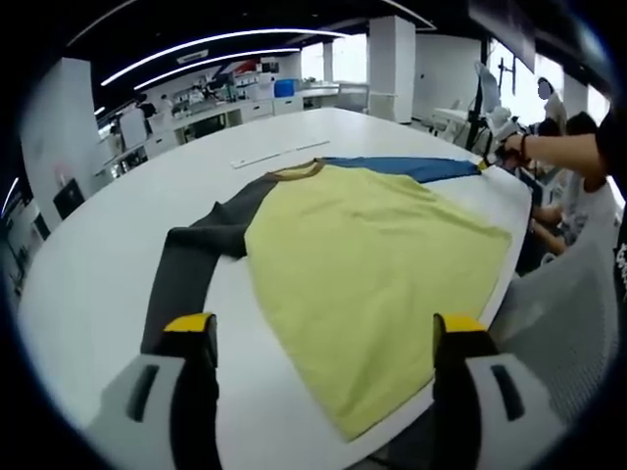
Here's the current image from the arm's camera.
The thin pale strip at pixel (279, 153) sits 0.529 meters from the camera.
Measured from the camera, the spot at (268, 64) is 3.602 meters away.
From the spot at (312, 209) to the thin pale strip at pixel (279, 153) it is 0.293 meters.
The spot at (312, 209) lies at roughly 0.320 meters from the camera.
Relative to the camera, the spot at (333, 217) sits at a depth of 0.303 meters.
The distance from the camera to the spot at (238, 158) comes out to 0.530 meters.
